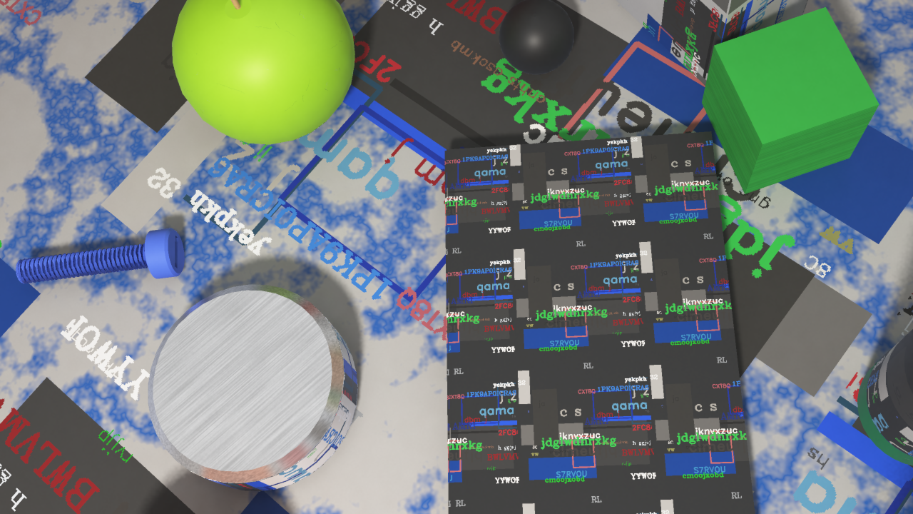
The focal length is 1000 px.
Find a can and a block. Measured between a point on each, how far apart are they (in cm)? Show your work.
Can: pixel (252, 388), depth ≈ 41.4 cm
Block: pixel (787, 100), depth ≈ 41.3 cm
Offset in the image plane ≈ 25.1 cm
Depth offset = 41.4 − 41.3 = 0.1 cm
Straight-line distance = √(offset in the image plane² + depth offset²) = √(25.1² + 0.1²) = 25.1 cm
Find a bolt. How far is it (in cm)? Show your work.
Pixel: (148, 255)
Opposite edges: (16, 271), (183, 251)
Span in the image = √((183 − 16)² + (271 − 251)²) = 168 px
Physical span ≈ 7.9 cm
Distance from the camera = focal length × physical span / span in the image = 1000 × 7.9 / 168 = 47.0 cm
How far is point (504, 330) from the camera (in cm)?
43.0
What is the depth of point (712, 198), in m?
0.439
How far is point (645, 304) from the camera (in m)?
0.427
